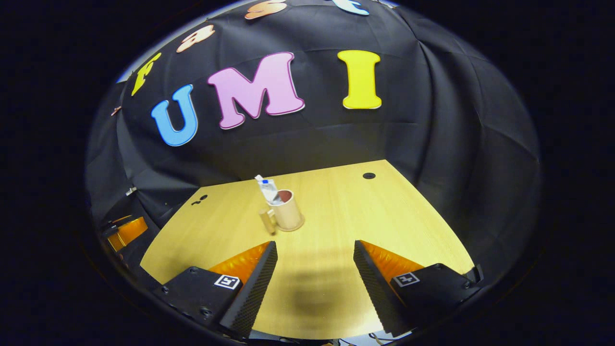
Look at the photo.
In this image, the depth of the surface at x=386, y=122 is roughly 22.7 in.
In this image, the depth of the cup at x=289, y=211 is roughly 15.7 in.
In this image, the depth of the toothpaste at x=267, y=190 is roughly 14.9 in.
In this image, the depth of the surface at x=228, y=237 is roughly 16.5 in.
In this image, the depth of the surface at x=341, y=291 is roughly 8.8 in.
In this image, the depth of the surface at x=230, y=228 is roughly 18.1 in.
